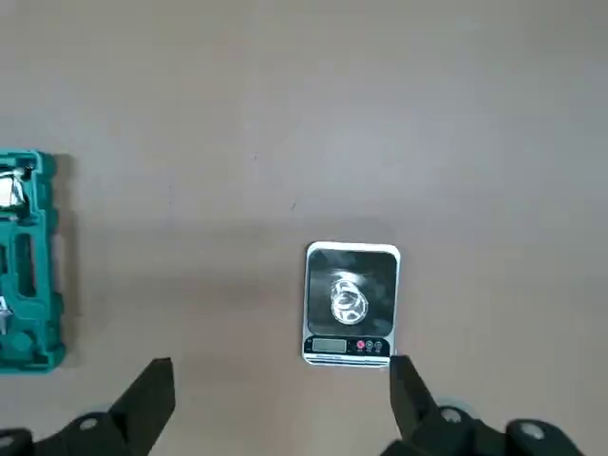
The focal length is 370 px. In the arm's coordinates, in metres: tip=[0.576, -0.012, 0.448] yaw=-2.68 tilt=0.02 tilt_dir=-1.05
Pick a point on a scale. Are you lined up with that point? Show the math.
Scale: at (351, 284)
Where the gripper would land: (301, 238)
Offset right in the image ≈ 0.079 m
Offset up in the image ≈ -0.070 m
Image right, in the arm's axes = (cos(yaw), sin(yaw)) = (cos(-2.68), sin(-2.68)) = (-0.895, -0.445)
Image up, in the arm's axes = (-sin(yaw), cos(yaw)) = (0.445, -0.895)
Move = offset right · image right + offset up · image up = 0.079 · (-0.895, -0.445) + (-0.070) · (0.445, -0.895) = (-0.102, 0.027) m
Goal = tip + move = (0.576, -0.012) + (-0.102, 0.027) = (0.474, 0.015) m
Length of the move = √((-0.102)² + 0.027²) = 0.106 m
Lined up (within 0.02 m)? 0.106 ≥ 0.02, so no
